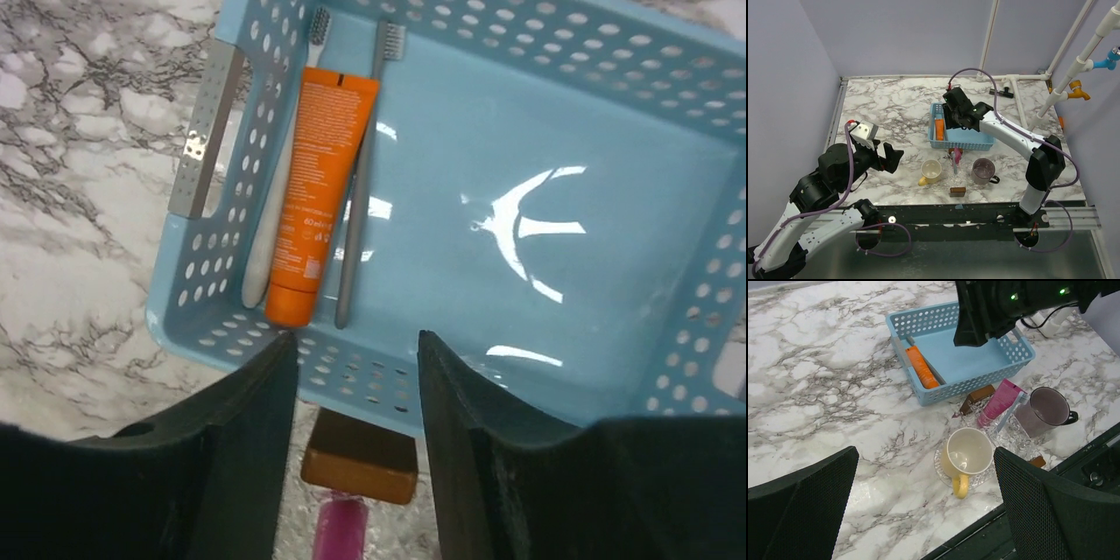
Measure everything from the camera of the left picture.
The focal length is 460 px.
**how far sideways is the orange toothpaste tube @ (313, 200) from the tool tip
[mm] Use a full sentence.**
The left/right displacement of the orange toothpaste tube @ (313, 200) relative to the tool tip is 30 mm left.

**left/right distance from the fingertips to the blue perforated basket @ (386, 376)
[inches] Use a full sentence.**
Centering the tool tip on the blue perforated basket @ (386, 376) calls for a sideways translation of 0.5 in right.

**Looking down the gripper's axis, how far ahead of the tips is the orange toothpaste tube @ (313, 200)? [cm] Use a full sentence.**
In the gripper's forward direction, the gap from the tips to the orange toothpaste tube @ (313, 200) measures 12.3 cm.

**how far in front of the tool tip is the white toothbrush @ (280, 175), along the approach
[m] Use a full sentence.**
The forward offset of the white toothbrush @ (280, 175) from the gripper's fingertips along the gripper's pointing direction is 0.148 m.

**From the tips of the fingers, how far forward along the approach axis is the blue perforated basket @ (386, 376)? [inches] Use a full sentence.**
The axial distance from the jaws to the blue perforated basket @ (386, 376) is 1.9 in.

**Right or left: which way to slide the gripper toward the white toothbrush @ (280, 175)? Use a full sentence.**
With respect to the fingers, the white toothbrush @ (280, 175) is located on the left.

